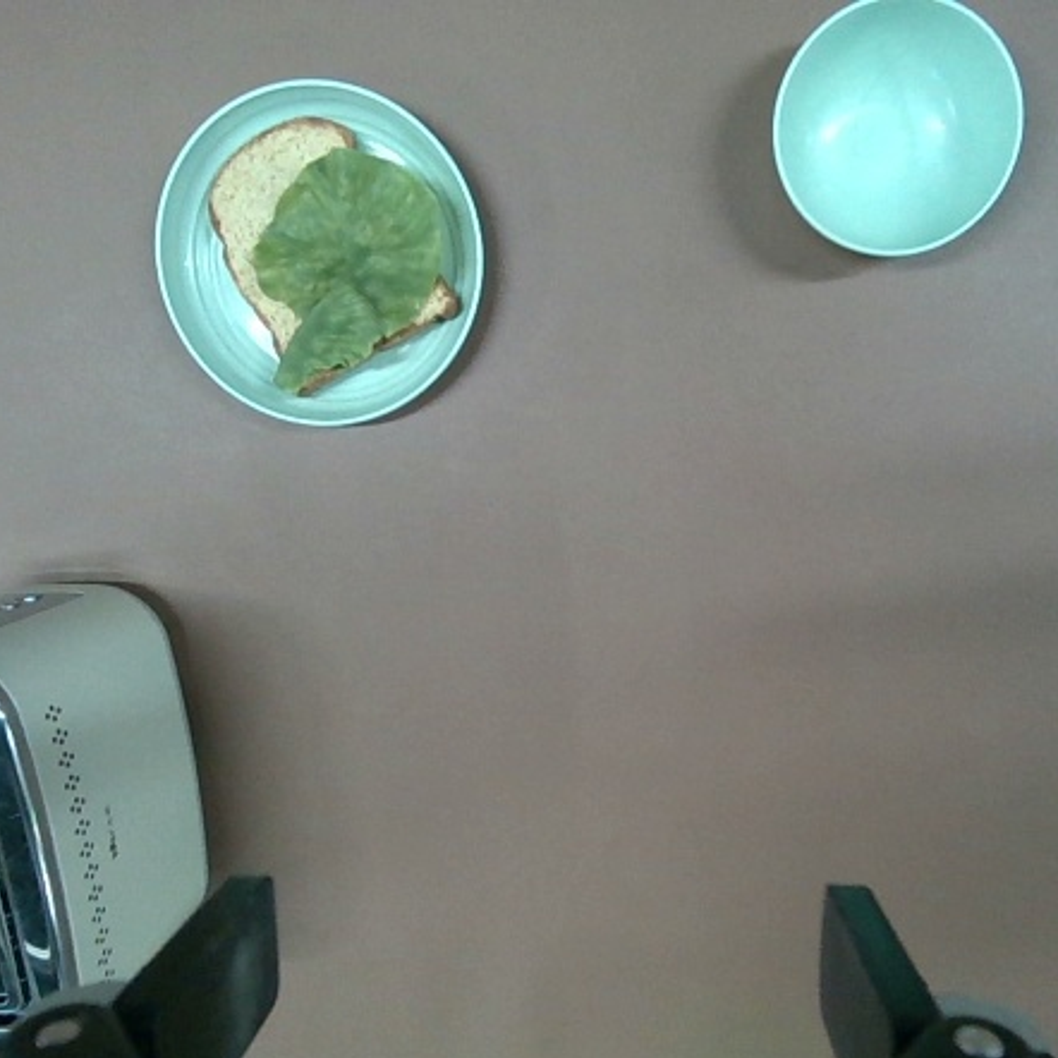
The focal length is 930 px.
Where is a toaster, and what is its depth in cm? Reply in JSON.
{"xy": [13, 736], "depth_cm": 46.3}
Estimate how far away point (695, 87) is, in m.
0.550
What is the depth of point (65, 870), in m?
0.489
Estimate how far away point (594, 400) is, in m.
0.589
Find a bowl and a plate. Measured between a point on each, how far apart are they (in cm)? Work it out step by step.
Bowl: pixel (901, 108), depth ≈ 54.0 cm
Plate: pixel (221, 329), depth ≈ 57.4 cm
Gap in the image plane ≈ 42.9 cm
Depth gap = 57.4 − 54.0 = 3.4 cm
Distance = √(gap in the image plane² + depth gap²) = √(42.9² + 3.4²) = 43.0 cm
